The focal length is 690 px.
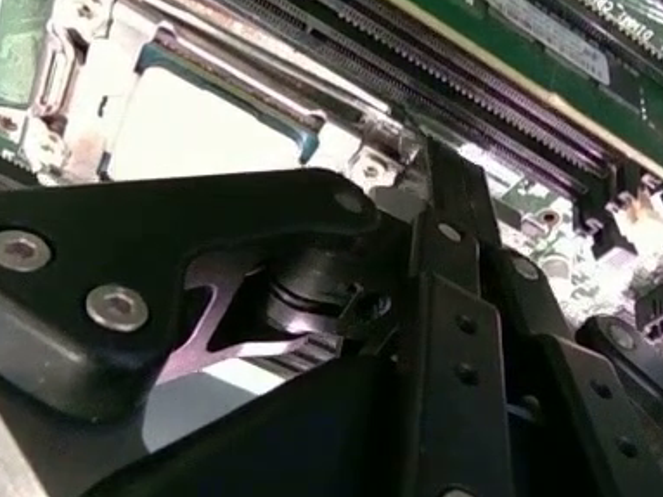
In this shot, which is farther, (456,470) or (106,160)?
(106,160)

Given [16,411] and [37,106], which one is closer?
[16,411]

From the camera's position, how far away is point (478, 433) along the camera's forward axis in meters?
0.075

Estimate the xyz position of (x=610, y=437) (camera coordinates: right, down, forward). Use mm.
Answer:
(34, 23, 83)

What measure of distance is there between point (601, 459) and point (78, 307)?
2.42 inches

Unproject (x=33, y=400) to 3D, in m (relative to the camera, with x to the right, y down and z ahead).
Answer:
(-0.032, 0.016, 0.076)

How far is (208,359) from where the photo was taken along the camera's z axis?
0.106 metres

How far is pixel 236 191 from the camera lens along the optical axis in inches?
4.17

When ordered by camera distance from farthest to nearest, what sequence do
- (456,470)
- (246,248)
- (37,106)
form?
(37,106) → (246,248) → (456,470)

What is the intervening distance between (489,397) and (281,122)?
0.092 metres

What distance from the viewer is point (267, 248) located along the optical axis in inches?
4.05

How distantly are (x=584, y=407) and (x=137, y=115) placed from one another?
0.390 ft

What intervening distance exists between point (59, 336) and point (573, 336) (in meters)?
0.080

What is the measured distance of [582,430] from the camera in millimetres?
83

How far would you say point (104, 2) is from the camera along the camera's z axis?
14.2cm

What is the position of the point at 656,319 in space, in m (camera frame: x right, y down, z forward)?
(0.083, 0.018, 0.169)

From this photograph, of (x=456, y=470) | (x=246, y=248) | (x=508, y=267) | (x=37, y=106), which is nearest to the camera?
(x=456, y=470)

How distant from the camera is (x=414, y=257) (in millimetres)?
110

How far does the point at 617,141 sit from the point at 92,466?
0.087 meters

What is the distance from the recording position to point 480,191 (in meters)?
0.140

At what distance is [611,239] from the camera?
143 millimetres

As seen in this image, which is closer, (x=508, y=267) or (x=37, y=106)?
(x=508, y=267)
